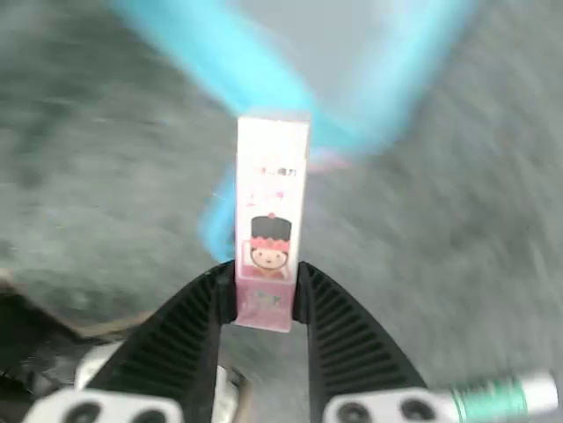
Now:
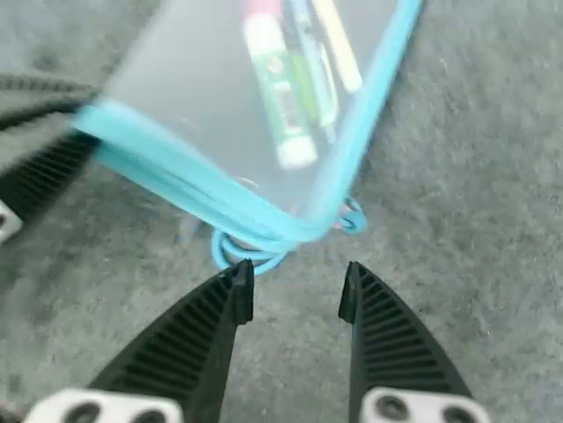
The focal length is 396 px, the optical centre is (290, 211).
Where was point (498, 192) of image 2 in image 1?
out of view
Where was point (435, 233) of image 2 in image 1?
[509, 144]
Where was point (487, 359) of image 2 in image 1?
[529, 297]
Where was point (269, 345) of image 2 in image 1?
hidden
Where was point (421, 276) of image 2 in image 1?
[480, 194]
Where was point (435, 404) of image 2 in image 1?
on the gripper
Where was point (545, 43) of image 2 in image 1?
out of view
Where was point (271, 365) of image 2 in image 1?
hidden
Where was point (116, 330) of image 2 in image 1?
[118, 206]
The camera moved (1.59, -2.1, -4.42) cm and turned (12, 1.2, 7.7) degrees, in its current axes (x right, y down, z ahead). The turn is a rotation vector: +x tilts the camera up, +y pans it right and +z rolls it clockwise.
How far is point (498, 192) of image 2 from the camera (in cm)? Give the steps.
Same point in image 1: out of view, so can't triangulate
Depth by eye: about 28.4 cm
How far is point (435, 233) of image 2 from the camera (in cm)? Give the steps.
Same point in image 1: (509, 144)
Lens distortion: small
With the camera's turn undone = (509, 144) rotated by (-12, -1.2, -7.7) degrees = (489, 200)
Parallax in x = 489 - 435 = 54 px
Pixels from centre = 489 - 290 = 199 px
Depth = (focal length * move right - pixels from centre * move ahead) / parallax = (396 * 1.59 - 199 * (-4.42)) / 54 = (629.64 - (-879.58)) / 54 = 1509.22 / 54 = 27.9 cm
